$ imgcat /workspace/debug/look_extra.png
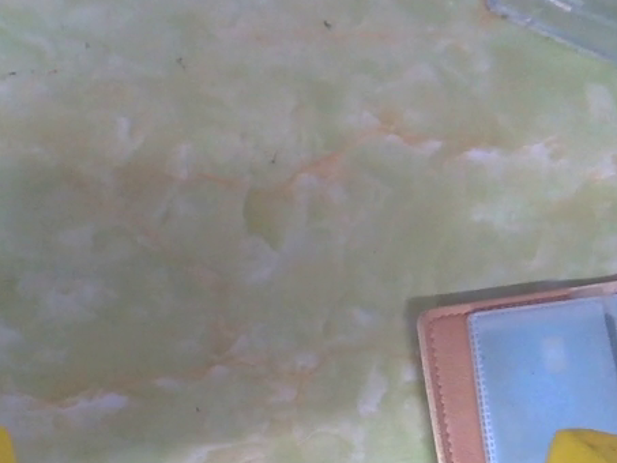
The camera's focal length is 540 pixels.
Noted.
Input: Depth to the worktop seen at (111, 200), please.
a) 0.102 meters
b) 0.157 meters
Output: b)
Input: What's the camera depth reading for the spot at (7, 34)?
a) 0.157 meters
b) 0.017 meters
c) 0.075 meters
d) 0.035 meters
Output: a)
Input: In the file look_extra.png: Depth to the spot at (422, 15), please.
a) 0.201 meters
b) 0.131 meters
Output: a)
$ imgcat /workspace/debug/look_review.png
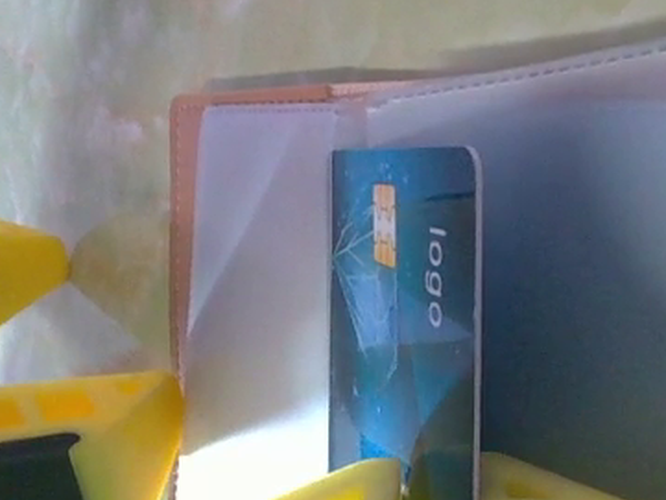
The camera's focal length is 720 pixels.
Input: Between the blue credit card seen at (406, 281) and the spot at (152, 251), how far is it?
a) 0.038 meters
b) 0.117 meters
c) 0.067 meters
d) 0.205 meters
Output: b)
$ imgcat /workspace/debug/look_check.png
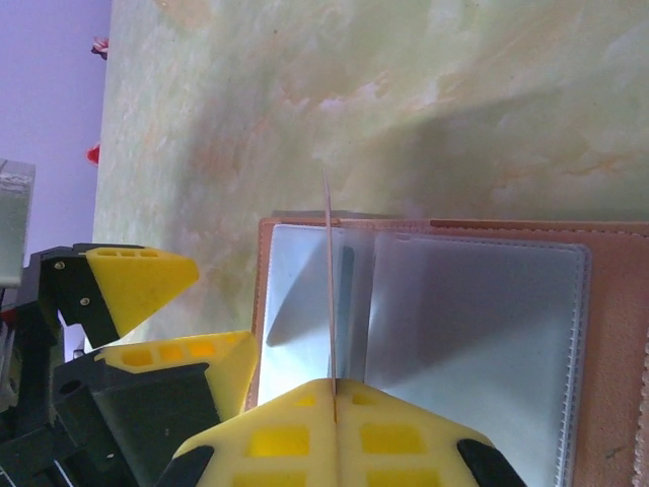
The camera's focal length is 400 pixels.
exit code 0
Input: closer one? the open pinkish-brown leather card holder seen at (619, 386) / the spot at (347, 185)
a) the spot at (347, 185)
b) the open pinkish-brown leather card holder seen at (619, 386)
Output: b)
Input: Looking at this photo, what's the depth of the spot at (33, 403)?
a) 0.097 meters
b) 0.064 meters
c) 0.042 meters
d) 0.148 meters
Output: d)
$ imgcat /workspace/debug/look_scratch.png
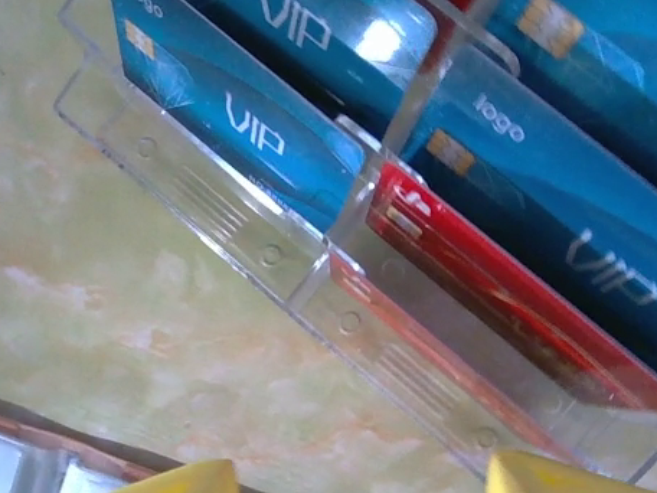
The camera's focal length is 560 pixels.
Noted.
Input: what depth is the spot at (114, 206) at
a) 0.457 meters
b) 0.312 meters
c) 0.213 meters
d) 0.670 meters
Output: c)
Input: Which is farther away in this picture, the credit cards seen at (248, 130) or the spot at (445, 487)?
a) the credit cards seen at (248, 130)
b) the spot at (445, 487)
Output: b)
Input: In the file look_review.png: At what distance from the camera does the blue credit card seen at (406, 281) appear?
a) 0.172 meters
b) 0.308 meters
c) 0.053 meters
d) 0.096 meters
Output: d)
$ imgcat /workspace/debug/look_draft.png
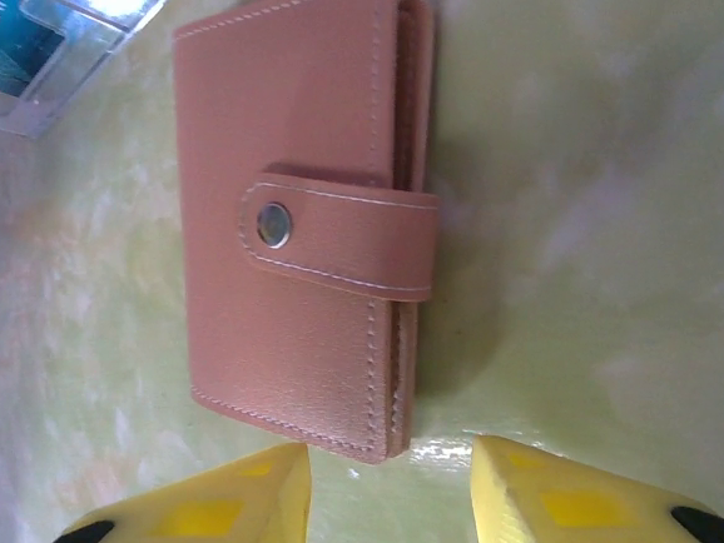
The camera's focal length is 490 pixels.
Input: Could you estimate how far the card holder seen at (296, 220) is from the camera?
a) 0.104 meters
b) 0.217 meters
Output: a)
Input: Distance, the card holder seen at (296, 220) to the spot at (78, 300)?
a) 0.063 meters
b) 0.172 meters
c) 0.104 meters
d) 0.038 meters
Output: b)
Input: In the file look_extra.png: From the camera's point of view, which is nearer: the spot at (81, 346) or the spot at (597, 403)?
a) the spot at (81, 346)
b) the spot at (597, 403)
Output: a)
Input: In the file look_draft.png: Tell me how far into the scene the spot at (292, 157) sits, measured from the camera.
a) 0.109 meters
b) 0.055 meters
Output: a)
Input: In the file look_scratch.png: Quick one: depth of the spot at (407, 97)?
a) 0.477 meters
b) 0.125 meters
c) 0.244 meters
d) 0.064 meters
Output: b)
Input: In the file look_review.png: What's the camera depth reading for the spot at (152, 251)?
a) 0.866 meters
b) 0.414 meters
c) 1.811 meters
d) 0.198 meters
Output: d)
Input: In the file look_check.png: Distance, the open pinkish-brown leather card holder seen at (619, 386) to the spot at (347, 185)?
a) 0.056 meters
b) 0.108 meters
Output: b)
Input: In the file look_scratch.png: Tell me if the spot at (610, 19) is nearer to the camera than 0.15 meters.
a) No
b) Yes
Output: b)
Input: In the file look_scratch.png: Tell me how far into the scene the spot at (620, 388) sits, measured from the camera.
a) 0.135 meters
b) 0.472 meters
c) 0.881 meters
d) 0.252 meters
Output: a)
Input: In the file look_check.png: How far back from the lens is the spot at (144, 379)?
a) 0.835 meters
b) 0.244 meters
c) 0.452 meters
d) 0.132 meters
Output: d)
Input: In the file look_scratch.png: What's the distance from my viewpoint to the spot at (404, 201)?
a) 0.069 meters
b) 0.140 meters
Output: b)
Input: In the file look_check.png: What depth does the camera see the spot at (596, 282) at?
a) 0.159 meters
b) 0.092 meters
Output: b)
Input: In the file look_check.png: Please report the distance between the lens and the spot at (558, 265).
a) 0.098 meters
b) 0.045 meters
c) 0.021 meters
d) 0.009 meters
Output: a)
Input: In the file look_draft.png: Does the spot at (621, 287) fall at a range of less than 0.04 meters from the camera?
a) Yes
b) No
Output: b)
